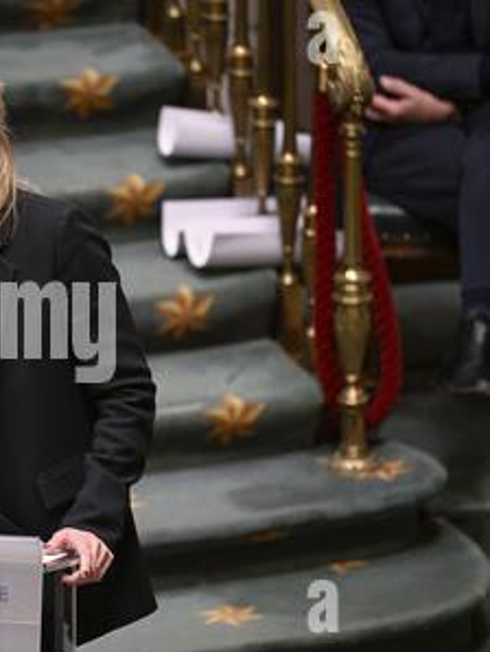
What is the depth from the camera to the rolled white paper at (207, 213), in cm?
1270.3
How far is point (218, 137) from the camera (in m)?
12.910
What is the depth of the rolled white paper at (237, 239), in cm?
1250.0
